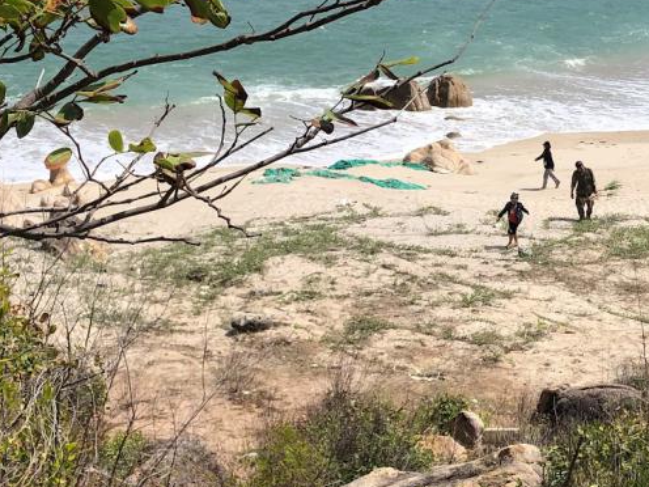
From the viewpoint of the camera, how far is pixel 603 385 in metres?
10.9

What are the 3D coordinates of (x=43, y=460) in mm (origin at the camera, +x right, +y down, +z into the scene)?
(-1072, 837, 4538)

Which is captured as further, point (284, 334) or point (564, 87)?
point (564, 87)

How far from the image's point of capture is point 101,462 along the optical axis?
613 cm

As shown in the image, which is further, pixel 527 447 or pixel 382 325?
pixel 382 325

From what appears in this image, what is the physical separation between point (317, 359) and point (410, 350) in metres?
1.24

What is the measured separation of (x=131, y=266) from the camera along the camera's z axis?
17873 millimetres

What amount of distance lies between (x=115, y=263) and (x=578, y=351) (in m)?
7.67

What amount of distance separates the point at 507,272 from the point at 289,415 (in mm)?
6617

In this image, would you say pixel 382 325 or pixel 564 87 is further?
pixel 564 87

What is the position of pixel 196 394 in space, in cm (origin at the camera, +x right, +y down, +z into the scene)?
(-137, 165, 1265)

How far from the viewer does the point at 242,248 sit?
750 inches

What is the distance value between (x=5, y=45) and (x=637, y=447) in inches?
174

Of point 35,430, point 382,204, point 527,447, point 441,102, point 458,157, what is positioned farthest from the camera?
point 441,102

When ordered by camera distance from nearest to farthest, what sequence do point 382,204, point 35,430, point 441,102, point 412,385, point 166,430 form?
point 35,430 < point 166,430 < point 412,385 < point 382,204 < point 441,102

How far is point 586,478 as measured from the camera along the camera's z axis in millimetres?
5845

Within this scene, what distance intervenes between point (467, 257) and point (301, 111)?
1525 cm

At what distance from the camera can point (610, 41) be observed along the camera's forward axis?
43.5m

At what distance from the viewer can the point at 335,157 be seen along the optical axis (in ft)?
99.4

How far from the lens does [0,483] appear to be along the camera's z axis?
430 cm

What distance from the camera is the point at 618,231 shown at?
2026 centimetres

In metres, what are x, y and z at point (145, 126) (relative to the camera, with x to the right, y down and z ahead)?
(-4.38, -2.89, 29.39)

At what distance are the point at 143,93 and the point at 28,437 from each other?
2802 cm
